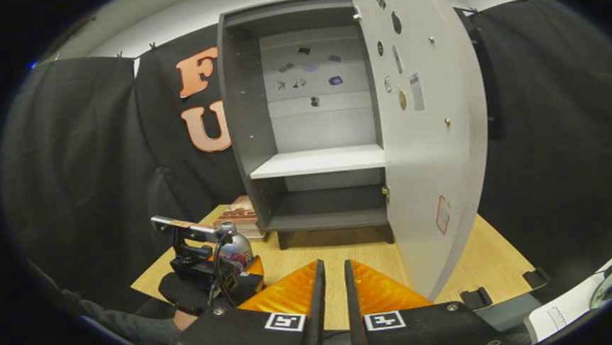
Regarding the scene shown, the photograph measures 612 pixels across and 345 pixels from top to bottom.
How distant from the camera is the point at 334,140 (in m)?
0.83

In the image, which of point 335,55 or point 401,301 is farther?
point 335,55

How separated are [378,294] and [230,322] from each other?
7.5 cm

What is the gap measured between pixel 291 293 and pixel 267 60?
842 millimetres

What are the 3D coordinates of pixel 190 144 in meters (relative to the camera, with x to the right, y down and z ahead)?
(-0.630, -0.181, 1.025)

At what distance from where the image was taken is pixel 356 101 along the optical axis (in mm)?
764

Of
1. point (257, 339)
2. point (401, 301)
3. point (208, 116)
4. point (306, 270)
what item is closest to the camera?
point (257, 339)

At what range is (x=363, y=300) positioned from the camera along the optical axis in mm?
85

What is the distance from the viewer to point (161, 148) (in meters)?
0.98

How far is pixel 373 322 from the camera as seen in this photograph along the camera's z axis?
59 mm

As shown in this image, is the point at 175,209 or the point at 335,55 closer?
the point at 335,55

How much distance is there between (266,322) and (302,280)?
5.1 cm

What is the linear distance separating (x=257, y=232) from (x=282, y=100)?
55.5cm

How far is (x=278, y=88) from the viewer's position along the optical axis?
0.76m

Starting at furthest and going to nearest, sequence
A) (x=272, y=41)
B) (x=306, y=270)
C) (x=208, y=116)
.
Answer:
(x=208, y=116) → (x=272, y=41) → (x=306, y=270)

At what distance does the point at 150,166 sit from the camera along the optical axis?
990mm

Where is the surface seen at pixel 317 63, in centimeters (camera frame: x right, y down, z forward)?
(2.8, -46.8, 70.8)

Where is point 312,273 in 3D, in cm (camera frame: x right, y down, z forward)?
(0.3, 7.1, 12.1)

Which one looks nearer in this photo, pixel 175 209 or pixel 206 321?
pixel 206 321

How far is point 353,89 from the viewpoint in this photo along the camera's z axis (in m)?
0.74

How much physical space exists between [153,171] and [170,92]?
0.51m

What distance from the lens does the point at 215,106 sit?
946 mm
